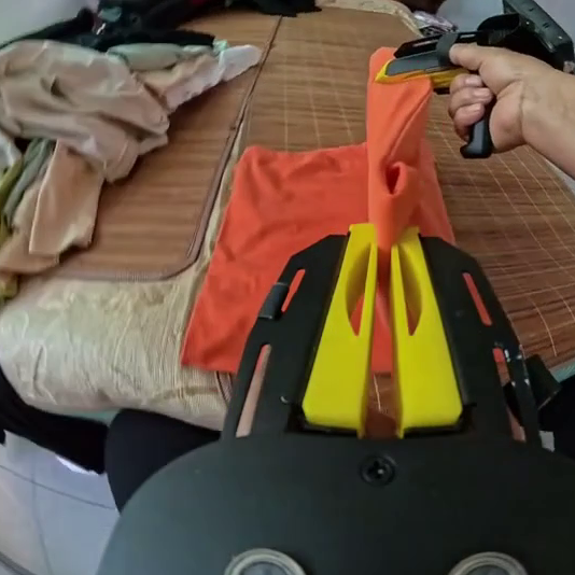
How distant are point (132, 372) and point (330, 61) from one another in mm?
1122

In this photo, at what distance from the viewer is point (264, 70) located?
0.842m

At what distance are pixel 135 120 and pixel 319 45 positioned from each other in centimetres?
92.6

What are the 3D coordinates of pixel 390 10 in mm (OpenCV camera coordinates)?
(613, -1997, 1516)

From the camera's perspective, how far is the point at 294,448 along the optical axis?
2.28 inches

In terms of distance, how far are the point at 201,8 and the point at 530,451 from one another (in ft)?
6.595

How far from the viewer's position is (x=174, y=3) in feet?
3.453

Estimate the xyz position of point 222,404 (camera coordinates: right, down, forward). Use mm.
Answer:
(-77, 129, 335)

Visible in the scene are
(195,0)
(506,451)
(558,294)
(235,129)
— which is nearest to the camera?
(506,451)

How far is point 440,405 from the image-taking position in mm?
62

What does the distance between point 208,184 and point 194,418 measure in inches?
15.73

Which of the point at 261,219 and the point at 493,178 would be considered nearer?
the point at 261,219

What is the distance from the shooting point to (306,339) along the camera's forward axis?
8.2cm

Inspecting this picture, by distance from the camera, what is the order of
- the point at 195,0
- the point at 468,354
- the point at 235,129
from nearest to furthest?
1. the point at 468,354
2. the point at 235,129
3. the point at 195,0

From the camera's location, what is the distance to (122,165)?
53.4 cm

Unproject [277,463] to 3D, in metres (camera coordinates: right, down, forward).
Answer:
(-0.004, 0.034, 0.056)

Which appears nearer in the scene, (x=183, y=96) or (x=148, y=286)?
(x=148, y=286)

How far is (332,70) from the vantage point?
86.9 centimetres

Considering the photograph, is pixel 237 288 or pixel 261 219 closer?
pixel 237 288

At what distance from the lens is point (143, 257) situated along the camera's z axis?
463 mm

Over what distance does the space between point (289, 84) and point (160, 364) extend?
0.825 metres

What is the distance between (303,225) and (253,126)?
35.0 cm

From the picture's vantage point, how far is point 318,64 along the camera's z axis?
0.898m
